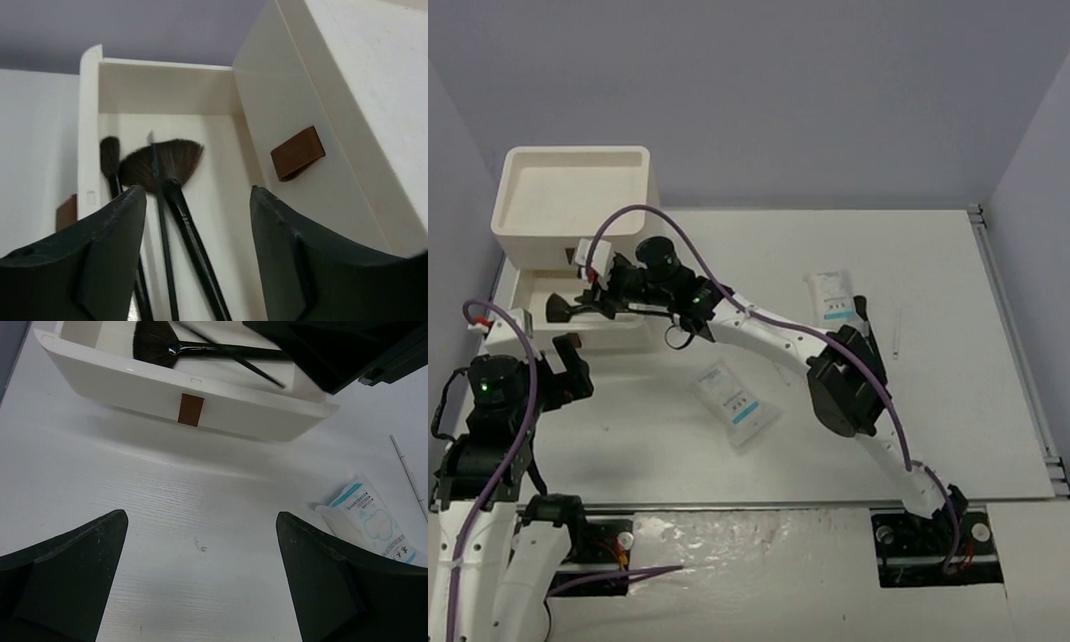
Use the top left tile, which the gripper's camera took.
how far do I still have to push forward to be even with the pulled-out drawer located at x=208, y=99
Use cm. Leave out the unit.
16.4
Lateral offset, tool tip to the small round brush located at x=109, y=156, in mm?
left by 73
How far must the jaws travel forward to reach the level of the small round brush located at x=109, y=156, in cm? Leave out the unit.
9.2
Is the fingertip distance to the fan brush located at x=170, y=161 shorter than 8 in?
Yes.
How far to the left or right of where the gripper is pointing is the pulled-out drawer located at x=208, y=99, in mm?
right by 10
